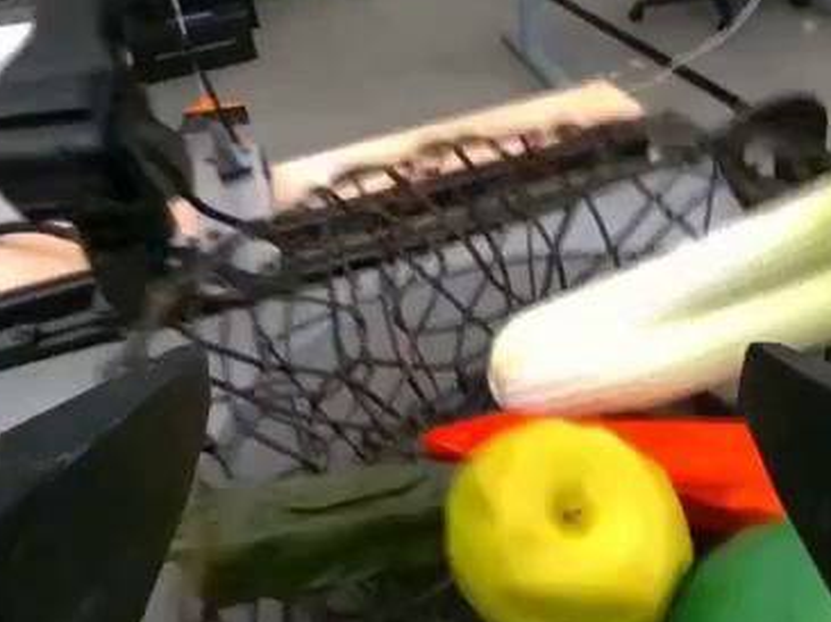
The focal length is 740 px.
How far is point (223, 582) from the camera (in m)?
0.226
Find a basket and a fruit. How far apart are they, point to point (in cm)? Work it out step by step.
Basket: at (437, 239), depth ≈ 44.3 cm
Fruit: at (568, 541), depth ≈ 20.2 cm
Difference in the image plane ≈ 8.9 cm
Depth difference = 44.3 - 20.2 = 24.1 cm
Total distance = √(difference in the image plane² + depth difference²) = √(8.9² + 24.1²) = 25.7 cm
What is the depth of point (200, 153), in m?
0.545
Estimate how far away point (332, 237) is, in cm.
45.9
